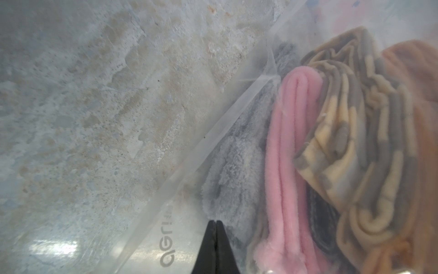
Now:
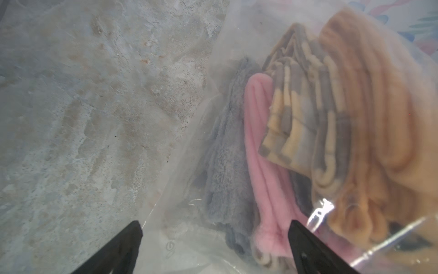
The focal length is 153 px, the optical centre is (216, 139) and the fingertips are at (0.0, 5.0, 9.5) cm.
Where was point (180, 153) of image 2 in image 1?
[215, 130]
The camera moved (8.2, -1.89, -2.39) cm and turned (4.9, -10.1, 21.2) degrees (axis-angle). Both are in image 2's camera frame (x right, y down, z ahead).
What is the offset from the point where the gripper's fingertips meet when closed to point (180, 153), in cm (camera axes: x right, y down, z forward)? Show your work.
Match in image 1: (215, 130)
Lens distortion: small
Without the rotation = (215, 130) rotated by (-4.9, 10.1, -21.2) degrees = (241, 139)
Shift in x = 241 - 180 = 61 px
Pixels from centre = 241 - 216 = 25 px
Depth = (focal length * move right - pixels from centre * move ahead) / shift = (153 * 8.2 - 25 * (-2.39)) / 61 = (1254.6 - (-59.75)) / 61 = 1314.35 / 61 = 21.5 cm
Right of the camera ≈ -4.9 cm
Down from the camera ≈ 1.8 cm
From the fingertips = (right, down, depth) - fingertips = (-4.9, 1.8, 21.5) - (0.0, 5.0, 9.5) = (-4.9, -3.2, 12.0) cm
If I closed now, would that point be between the fingertips? no
